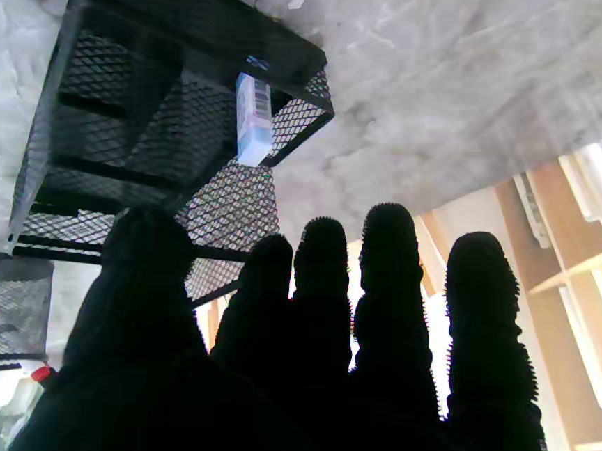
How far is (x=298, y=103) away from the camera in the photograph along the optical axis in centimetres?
18.9

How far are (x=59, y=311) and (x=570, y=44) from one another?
0.662 m

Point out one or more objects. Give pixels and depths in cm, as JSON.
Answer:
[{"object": "box", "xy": [253, 119], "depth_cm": 17.6}]

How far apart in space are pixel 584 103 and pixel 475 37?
12.7 cm

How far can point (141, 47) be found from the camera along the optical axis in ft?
0.556

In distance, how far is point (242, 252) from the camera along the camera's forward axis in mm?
176

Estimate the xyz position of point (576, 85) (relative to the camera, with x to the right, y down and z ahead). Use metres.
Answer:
(0.180, -0.091, 0.243)

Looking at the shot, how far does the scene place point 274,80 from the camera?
15.6cm

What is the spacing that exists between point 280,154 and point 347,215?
192mm

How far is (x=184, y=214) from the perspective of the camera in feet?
0.567

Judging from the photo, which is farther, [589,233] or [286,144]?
[589,233]

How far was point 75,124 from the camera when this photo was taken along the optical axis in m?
0.153

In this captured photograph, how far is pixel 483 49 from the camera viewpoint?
0.673 feet

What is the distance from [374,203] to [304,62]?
20.5cm

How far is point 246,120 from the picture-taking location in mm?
178

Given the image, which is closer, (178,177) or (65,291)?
(178,177)

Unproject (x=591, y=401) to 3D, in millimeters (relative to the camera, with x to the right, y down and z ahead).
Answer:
(198, 120, 245)

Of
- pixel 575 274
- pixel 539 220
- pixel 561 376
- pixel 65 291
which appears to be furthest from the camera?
pixel 65 291
